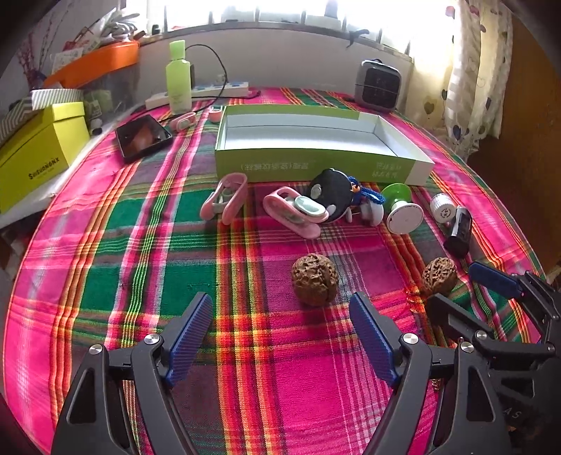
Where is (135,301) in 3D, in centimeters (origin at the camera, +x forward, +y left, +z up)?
(11.4, 9.5, -4.1)

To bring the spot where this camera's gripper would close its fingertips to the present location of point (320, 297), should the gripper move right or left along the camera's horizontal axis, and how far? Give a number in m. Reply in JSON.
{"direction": "right", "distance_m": 0.022}

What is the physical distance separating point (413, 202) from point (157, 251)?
247 millimetres

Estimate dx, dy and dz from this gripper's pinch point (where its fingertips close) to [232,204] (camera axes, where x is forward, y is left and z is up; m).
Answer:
(0.023, 0.034, 0.059)

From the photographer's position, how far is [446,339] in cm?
10.5

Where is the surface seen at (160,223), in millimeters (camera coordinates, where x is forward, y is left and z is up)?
(157, 98, 12)

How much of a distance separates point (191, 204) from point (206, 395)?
14.5 cm

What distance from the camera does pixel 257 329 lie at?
4.40 inches

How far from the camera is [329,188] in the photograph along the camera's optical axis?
6.39 inches

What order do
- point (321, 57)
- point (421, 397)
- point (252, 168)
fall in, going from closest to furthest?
point (421, 397) < point (252, 168) < point (321, 57)

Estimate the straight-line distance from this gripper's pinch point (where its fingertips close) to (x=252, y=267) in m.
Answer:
0.025

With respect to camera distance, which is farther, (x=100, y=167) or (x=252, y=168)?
(x=100, y=167)

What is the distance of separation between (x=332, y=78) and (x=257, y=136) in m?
0.534

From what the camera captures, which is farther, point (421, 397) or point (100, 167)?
point (100, 167)

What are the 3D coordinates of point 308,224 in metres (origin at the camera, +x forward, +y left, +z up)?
(0.159, -0.021, 0.010)

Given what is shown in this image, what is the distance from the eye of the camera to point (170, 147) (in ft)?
0.787

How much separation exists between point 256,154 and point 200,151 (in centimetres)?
10.3

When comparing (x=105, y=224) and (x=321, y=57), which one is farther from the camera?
(x=321, y=57)

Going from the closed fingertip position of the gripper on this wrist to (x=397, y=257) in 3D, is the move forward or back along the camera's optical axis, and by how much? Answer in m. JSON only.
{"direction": "forward", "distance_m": 0.019}

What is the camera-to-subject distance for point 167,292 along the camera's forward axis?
4.79 inches

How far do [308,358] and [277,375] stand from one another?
0.76 inches

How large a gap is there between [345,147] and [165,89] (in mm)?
595

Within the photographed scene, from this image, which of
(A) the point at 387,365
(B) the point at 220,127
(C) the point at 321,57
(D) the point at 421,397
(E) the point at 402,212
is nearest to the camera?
(D) the point at 421,397

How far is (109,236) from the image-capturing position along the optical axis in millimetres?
144

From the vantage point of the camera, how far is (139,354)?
0.058m

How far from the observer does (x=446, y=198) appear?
170 mm

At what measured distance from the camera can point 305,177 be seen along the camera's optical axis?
0.640 feet
